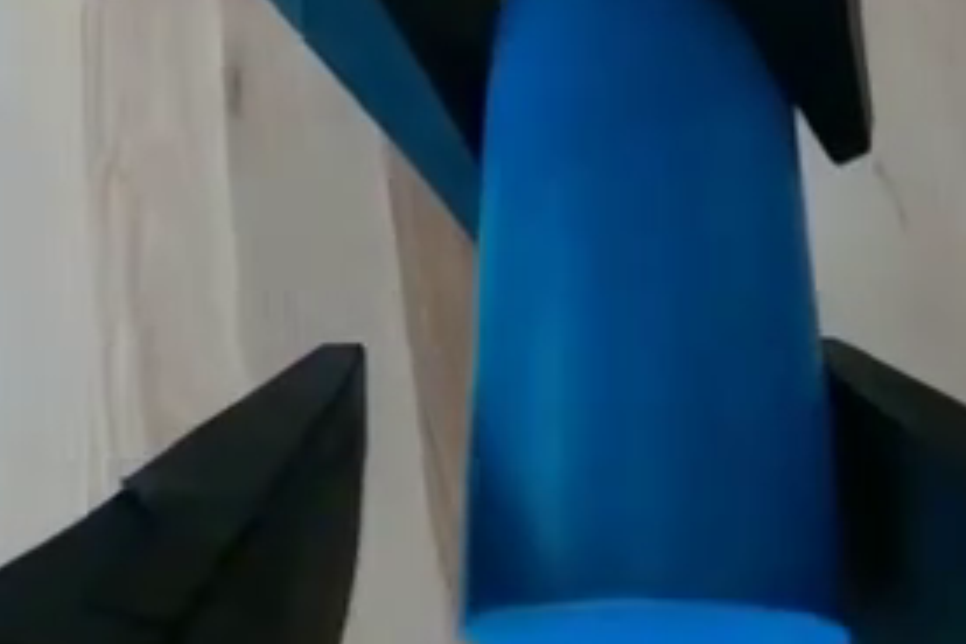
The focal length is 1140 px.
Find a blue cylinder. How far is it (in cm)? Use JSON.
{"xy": [656, 470], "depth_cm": 7.8}
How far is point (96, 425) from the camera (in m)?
0.292
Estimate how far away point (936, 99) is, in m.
0.267
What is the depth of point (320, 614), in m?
0.085
